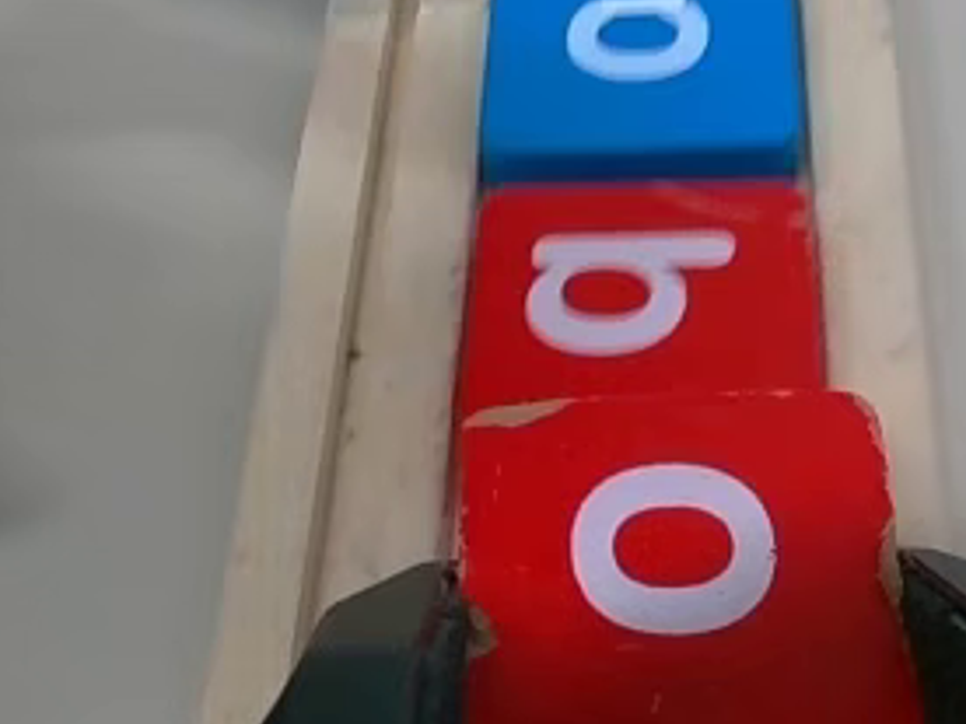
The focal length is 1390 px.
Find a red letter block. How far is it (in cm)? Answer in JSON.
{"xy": [687, 669], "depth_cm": 9.1}
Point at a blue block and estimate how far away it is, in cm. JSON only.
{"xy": [642, 57], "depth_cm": 14.1}
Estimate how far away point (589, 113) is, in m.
0.138
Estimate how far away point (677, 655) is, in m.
0.092
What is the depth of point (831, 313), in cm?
13.3
